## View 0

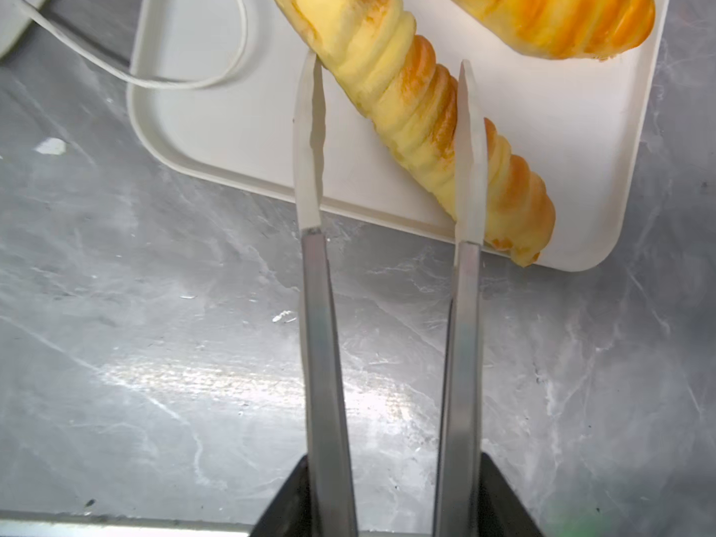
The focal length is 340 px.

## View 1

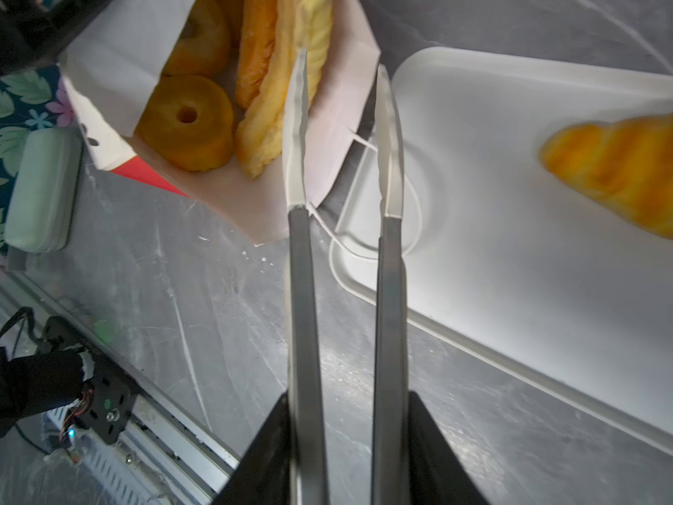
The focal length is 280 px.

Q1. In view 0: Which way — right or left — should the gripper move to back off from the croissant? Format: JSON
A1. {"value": "left"}

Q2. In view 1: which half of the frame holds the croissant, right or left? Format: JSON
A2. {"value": "right"}

